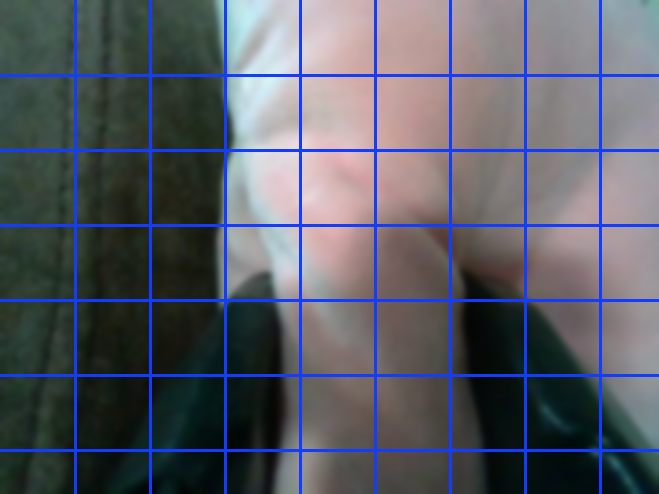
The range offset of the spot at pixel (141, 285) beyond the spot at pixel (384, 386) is 2.0 inches.
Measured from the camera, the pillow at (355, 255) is 2.8 inches away.
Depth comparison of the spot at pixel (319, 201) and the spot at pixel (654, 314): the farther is the spot at pixel (654, 314).
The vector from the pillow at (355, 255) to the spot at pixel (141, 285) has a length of 2.9 inches.
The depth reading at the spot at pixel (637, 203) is 4.1 inches.
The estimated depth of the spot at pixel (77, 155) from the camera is 4.7 inches.
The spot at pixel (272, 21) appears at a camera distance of 3.8 inches.
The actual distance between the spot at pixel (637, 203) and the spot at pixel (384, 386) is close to 3.1 inches.
